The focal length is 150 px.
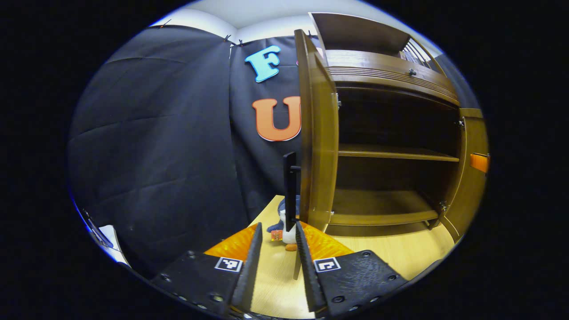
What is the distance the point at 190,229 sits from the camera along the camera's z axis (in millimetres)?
525

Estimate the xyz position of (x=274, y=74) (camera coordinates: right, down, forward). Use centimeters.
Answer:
(-4.9, -59.0, 71.0)

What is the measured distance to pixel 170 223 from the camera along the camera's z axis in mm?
435

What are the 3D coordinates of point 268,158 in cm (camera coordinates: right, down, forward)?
(-8.9, -2.2, 85.2)

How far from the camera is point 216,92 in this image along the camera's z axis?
0.602 metres

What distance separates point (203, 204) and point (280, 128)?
63.5 cm

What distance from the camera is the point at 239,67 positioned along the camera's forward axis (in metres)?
0.677

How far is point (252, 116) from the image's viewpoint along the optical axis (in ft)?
2.558

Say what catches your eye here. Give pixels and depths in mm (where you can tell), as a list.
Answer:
- pale wood floor (400, 253)
- small penguin toy (282, 231): 400 mm

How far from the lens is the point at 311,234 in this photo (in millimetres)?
109

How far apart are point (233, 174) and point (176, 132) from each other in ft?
1.340

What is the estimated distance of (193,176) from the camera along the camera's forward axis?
0.561 metres

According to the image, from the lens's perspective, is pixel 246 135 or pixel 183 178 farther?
pixel 246 135

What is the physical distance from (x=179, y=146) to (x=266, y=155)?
19.45 inches

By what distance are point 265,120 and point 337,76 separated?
0.546 m

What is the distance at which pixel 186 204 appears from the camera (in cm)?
52.7

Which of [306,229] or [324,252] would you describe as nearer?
[324,252]

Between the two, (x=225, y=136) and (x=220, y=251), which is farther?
(x=225, y=136)
